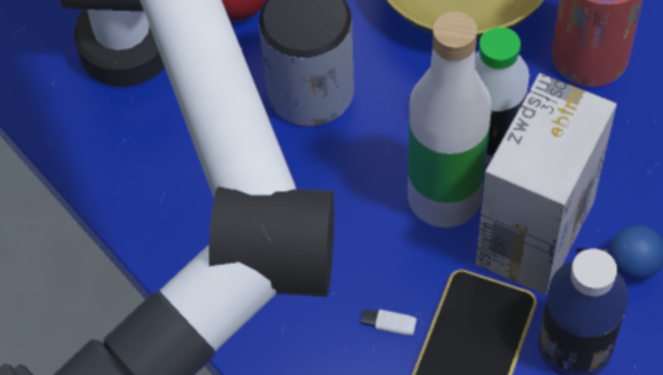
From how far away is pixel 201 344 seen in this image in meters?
0.910

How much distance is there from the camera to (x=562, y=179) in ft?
3.659

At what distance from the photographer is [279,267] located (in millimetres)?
913

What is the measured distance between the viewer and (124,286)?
90.19 inches

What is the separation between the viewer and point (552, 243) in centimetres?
116.0

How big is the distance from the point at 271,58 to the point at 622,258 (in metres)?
0.316

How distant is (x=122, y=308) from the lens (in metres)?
2.273

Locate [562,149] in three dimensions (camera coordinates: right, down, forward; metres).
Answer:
(0.165, -0.028, 1.128)

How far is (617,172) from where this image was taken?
128.6cm

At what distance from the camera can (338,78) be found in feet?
4.161

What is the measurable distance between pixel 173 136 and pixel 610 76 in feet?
1.210

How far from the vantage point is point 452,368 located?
1.196m

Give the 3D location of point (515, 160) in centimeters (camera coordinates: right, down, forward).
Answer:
(13.1, -2.0, 112.4)

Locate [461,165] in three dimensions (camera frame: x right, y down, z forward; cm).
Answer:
(9.8, -1.7, 118.3)
